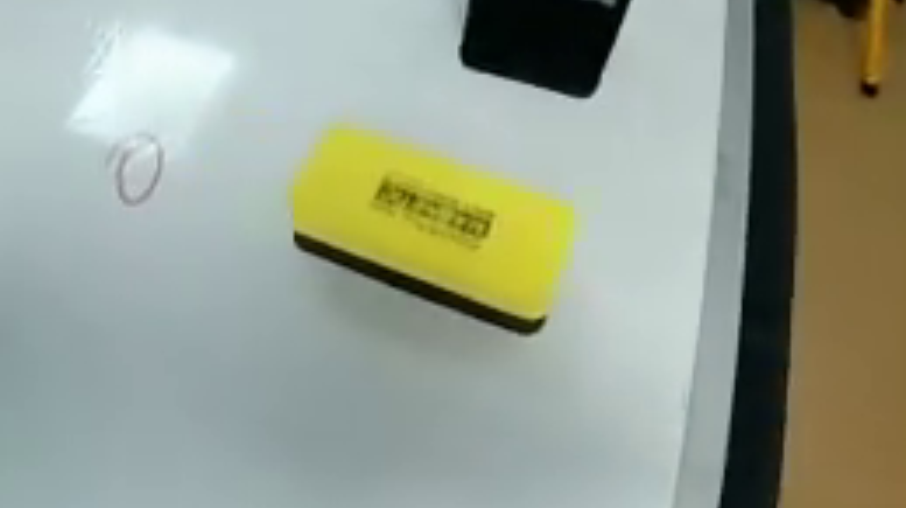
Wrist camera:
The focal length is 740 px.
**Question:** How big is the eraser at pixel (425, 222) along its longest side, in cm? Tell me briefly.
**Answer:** At its longest, the eraser at pixel (425, 222) measures roughly 11.0cm.

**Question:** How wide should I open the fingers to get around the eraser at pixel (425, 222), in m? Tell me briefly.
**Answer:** The true width of the eraser at pixel (425, 222) is 0.055m.

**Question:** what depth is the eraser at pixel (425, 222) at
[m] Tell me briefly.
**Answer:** The distance from the camera to the eraser at pixel (425, 222) is 0.276m.

